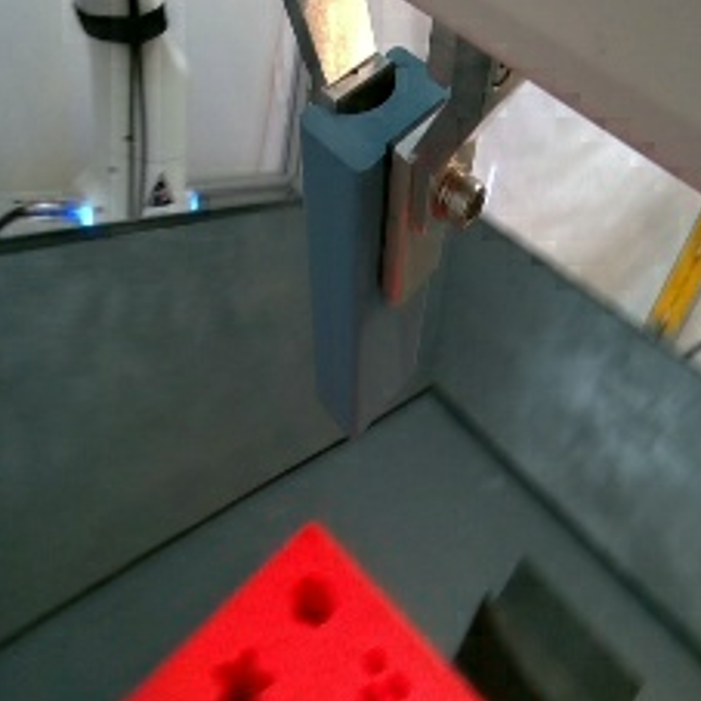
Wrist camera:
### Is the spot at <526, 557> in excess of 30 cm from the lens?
yes

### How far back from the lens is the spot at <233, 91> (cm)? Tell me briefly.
Maybe 100.3 cm.

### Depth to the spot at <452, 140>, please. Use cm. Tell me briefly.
Approximately 10.9 cm.

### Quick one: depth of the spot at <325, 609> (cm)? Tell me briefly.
About 38.7 cm.

